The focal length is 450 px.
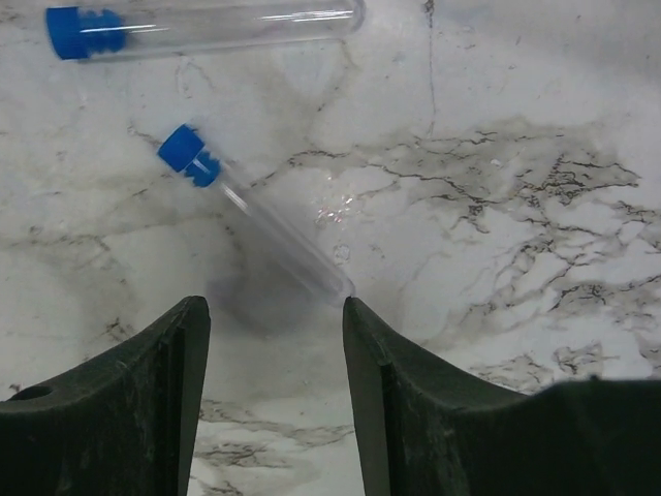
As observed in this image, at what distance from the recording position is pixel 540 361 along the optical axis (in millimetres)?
212

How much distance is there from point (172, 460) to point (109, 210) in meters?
0.080

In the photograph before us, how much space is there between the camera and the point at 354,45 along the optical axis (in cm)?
13.6

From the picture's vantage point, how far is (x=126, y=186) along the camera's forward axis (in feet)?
0.448

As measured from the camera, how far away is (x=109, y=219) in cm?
14.0

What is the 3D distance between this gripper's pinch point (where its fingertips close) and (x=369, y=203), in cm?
4.9

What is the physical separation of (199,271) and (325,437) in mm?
101

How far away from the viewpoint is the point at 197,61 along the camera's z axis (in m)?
0.127

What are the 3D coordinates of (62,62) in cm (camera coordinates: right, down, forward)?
(-7.5, -5.2, 11.9)

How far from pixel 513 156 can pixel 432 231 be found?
0.038m

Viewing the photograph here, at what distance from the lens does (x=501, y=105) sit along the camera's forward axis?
0.156 meters

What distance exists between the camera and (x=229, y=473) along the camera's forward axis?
19.8 cm

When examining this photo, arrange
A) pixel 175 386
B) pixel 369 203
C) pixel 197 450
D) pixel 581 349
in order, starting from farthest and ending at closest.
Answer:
pixel 581 349, pixel 197 450, pixel 369 203, pixel 175 386

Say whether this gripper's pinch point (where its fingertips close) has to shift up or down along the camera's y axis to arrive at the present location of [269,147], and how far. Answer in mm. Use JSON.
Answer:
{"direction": "up", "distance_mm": 52}

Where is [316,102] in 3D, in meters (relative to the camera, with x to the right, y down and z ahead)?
(-0.005, -0.045, 0.141)

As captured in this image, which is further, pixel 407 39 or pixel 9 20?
pixel 407 39

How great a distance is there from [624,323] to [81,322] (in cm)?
23.1

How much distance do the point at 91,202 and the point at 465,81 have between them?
4.98 inches

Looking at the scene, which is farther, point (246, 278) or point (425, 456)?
point (246, 278)

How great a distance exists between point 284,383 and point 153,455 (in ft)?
0.327

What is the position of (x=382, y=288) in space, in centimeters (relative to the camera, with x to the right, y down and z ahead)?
(2.0, 1.6, 17.5)

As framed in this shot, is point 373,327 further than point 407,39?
No

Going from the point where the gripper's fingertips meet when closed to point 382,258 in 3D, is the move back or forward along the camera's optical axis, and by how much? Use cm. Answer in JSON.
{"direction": "forward", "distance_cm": 2.2}

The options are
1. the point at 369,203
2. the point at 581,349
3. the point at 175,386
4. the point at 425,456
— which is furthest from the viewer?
the point at 581,349

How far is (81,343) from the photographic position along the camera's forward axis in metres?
0.155

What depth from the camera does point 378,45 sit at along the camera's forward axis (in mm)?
138

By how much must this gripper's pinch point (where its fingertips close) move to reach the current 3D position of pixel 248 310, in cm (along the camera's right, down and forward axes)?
(-1.2, 0.4, 1.7)
